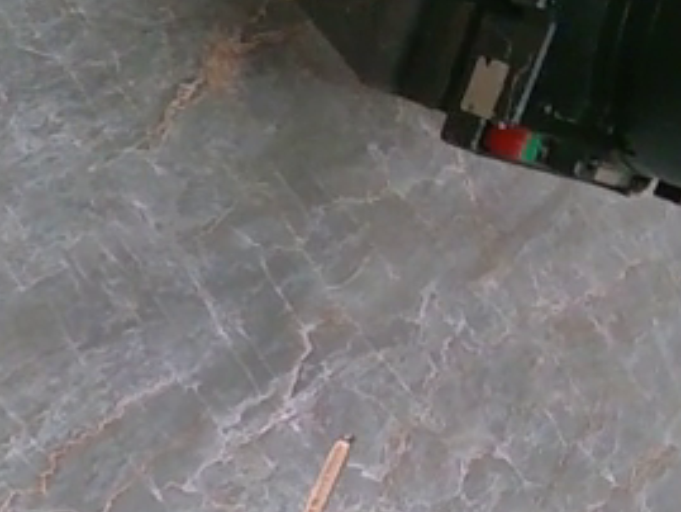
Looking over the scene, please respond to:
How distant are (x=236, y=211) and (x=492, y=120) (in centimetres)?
9.2

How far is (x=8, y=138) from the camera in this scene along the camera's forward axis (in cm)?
21.3

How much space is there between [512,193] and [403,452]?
0.102m

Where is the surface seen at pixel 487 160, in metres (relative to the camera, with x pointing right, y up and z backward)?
(0.044, 0.028, -0.319)

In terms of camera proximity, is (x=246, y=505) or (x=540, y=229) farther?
(x=540, y=229)

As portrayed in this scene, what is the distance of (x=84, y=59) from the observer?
0.765 feet

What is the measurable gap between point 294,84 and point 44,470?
130 mm

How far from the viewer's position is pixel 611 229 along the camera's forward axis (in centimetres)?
35.2

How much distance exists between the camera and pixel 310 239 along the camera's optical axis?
26.1 cm

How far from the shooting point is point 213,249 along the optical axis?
9.43 inches

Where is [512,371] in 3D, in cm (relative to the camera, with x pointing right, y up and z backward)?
(4.9, -3.4, -29.6)

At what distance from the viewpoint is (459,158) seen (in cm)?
31.2

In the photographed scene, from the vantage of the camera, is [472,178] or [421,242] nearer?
[421,242]

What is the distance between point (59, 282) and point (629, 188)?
0.120m

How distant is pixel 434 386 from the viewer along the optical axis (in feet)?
0.894

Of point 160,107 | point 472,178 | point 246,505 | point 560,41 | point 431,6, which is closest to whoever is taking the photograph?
point 560,41

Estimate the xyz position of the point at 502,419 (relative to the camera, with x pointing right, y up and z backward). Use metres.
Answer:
(0.045, -0.046, -0.286)

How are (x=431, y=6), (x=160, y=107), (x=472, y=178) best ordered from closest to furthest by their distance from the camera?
(x=431, y=6) → (x=160, y=107) → (x=472, y=178)

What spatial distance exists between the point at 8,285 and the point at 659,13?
131mm

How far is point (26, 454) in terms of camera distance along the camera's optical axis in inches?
7.53

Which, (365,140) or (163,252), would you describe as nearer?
(163,252)

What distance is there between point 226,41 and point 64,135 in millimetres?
60

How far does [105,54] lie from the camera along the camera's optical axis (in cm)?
23.8
